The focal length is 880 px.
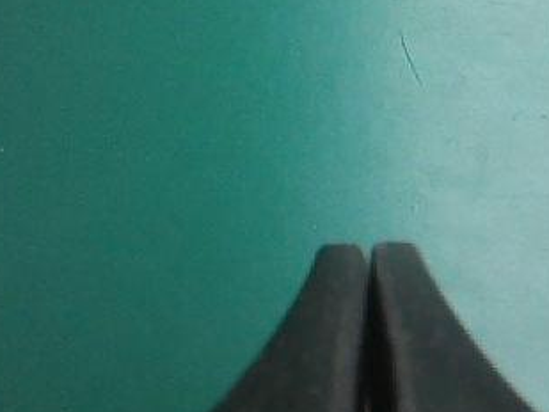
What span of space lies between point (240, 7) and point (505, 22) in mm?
86

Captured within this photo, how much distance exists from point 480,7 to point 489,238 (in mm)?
76

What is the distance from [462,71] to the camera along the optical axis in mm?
268

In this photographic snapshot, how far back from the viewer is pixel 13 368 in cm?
26.1

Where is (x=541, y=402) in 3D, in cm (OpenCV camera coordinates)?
(7.1, 5.2, 23.9)

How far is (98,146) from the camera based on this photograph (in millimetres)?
276

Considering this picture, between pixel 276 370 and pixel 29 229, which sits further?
pixel 29 229

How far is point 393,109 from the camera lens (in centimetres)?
26.7

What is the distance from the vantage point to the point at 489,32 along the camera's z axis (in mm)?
270

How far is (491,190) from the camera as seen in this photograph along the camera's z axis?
25.6 centimetres

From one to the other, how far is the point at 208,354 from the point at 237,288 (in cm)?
1.9

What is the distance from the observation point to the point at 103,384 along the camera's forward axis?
0.840 ft

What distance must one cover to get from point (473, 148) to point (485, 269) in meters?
0.04

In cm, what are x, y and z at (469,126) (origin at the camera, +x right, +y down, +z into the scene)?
(5.9, -2.4, 26.2)

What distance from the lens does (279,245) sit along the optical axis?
26.0 cm

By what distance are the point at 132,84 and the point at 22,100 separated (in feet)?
0.11

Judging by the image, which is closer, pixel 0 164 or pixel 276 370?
pixel 276 370

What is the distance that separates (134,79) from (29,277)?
66 millimetres

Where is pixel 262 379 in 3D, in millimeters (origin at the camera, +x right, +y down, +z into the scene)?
(-1, 16, 86)

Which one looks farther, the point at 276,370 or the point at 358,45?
the point at 358,45

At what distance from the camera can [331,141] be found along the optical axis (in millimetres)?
267
